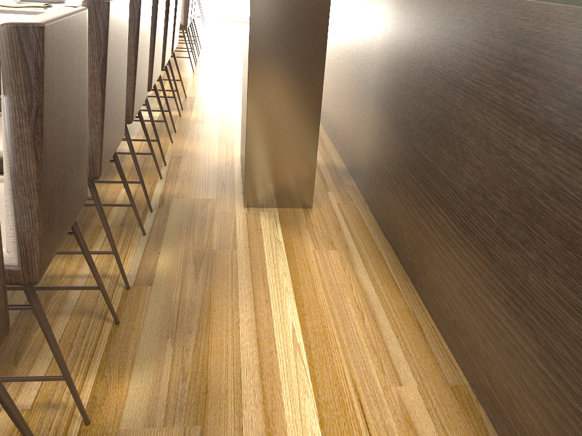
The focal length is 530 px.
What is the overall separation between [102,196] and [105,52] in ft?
3.56

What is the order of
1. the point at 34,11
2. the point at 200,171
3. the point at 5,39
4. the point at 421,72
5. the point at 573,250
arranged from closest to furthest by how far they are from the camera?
the point at 5,39
the point at 573,250
the point at 421,72
the point at 34,11
the point at 200,171

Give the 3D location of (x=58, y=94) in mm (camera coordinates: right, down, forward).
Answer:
(-461, -245, 1036)

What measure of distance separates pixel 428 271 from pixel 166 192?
51.4 inches

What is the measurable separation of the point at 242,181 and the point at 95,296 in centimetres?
102

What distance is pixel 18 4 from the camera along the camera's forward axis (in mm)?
2351

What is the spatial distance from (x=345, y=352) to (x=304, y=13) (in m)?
1.30

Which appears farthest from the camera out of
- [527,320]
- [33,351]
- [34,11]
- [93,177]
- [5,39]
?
[34,11]

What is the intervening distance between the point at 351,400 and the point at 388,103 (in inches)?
49.8

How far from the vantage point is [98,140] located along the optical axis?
1525 millimetres

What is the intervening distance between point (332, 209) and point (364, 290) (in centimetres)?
66

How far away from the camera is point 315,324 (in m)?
1.66

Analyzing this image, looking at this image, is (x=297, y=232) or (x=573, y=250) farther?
(x=297, y=232)

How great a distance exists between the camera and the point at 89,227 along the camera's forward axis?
2132 millimetres

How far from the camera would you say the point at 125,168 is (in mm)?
2728

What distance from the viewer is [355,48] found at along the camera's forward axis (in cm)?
274

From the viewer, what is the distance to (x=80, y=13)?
3.67 feet

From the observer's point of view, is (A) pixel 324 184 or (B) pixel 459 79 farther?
(A) pixel 324 184

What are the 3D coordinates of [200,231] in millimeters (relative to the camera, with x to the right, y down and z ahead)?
(-370, 57, 2157)

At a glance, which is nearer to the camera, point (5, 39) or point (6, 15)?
point (5, 39)

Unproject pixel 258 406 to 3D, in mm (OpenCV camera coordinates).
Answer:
(-81, 475, 1351)

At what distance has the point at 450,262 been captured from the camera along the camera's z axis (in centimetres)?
159

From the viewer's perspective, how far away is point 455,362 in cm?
155
